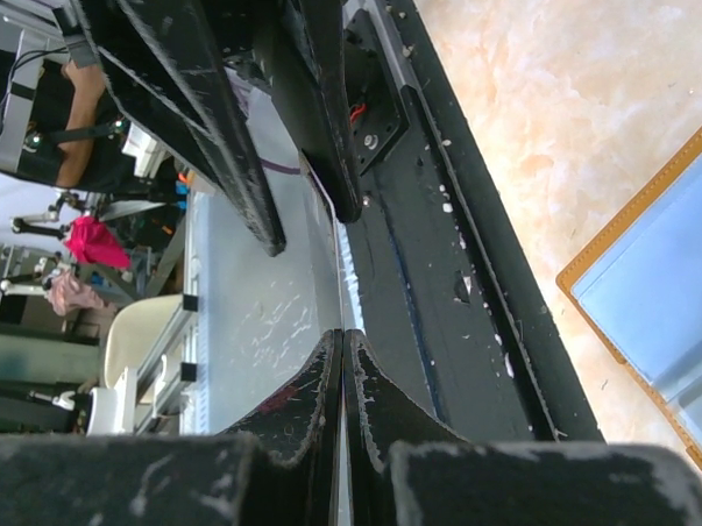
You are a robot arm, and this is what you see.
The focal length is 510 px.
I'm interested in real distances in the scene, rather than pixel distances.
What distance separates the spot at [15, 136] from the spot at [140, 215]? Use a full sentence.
The direct distance between the spot at [15, 136] and the spot at [140, 215] works out to 2560 mm.
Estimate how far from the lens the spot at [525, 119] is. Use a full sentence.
The distance from the camera to the spot at [525, 119] is 317 mm.
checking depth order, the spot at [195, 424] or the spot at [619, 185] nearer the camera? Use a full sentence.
Depth-wise, of the spot at [195, 424] and the spot at [619, 185], the nearer is the spot at [619, 185].
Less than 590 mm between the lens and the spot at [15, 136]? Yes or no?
No
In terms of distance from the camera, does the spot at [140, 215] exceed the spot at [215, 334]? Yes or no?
Yes
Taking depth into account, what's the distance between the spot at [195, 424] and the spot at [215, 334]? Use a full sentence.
distance from the spot at [195, 424] to the spot at [215, 334] is roughly 128 mm
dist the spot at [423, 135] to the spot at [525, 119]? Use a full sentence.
A straight line from the spot at [423, 135] to the spot at [525, 119] would be 103 mm long.
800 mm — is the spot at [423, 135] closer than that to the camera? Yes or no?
Yes
